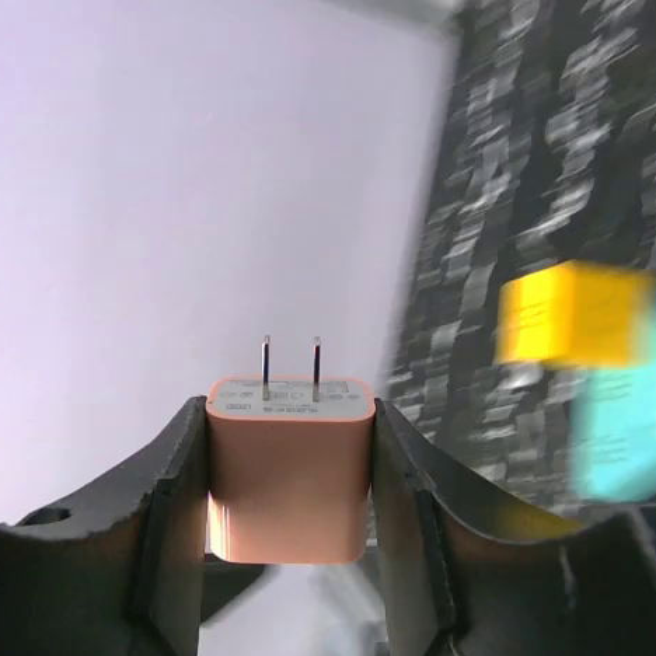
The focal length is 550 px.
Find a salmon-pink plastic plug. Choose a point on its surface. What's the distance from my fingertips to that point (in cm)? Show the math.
Where the fingertips would meet: at (294, 414), depth ≈ 14.9 cm
Salmon-pink plastic plug: at (292, 478), depth ≈ 13.5 cm
Ahead = object depth − fingertip depth = 13.5 − 14.9 = -1.4 cm
Right of the fingertips ≈ 0.0 cm
Down from the fingertips ≈ 1.4 cm
Total distance = √(ahead² + right² + down²) = √((-1.4)² + 0.0² + 1.4²) = 2.0 cm
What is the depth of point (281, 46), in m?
0.644
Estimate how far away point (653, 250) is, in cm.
38.8
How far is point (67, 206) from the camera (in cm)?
61.6
